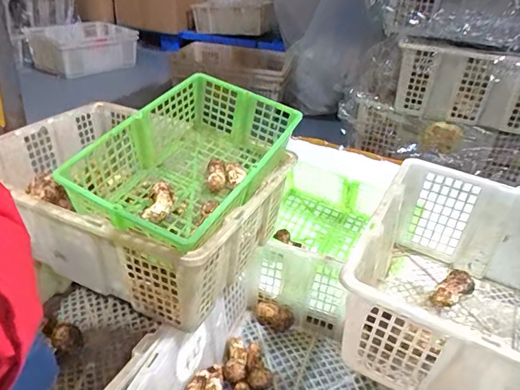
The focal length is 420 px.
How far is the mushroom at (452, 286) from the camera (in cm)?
65.6
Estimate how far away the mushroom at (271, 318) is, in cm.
82.3
